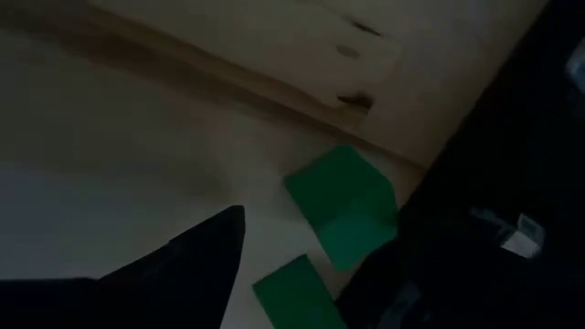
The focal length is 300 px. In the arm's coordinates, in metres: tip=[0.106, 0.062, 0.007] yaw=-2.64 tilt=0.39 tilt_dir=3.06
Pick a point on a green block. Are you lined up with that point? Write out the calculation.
Green block: at (340, 190)
Where the gripper would land: (323, 216)
Error right in the picture ≈ 0.006 m
Error up in the picture ≈ 0.009 m
Picture right, in the arm's axes = (cos(yaw), sin(yaw)) = (cos(-2.64), sin(-2.64)) = (-0.877, -0.481)
Picture up, in the arm's axes = (-sin(yaw), cos(yaw)) = (0.481, -0.877)
Move = error right × picture right + error up × picture up = 0.006 × (-0.877, -0.481) + 0.009 × (0.481, -0.877) = (-0.001, -0.011) m
Target = tip + move = (0.106, 0.062) + (-0.001, -0.011) = (0.105, 0.051) m
Distance to move = √((-0.001)² + (-0.011)²) = 0.011 m
Lined up (within 0.02 m)? 0.011 < 0.02, so yes
